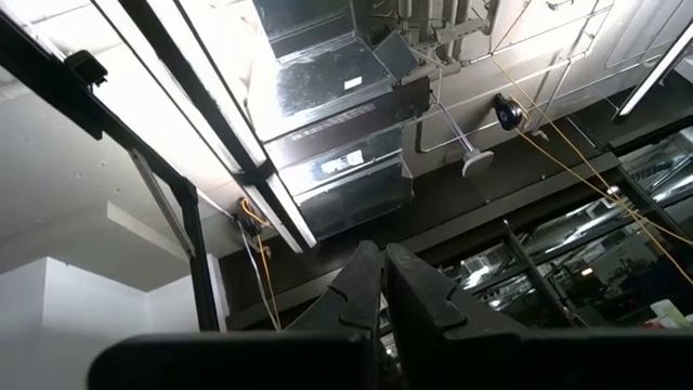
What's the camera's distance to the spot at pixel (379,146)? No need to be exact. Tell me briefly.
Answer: 282 cm or so.
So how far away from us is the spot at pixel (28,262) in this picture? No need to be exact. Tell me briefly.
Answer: Estimated at 289 cm.
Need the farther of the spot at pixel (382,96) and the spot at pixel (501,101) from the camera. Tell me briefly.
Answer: The spot at pixel (501,101) is further away.
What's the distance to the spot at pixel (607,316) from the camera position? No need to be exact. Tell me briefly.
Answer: The camera is 350 cm from the spot at pixel (607,316).
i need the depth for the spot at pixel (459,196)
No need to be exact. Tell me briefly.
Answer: 375 cm or so.
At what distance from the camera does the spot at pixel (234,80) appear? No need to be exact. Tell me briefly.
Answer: I'd estimate 222 cm.
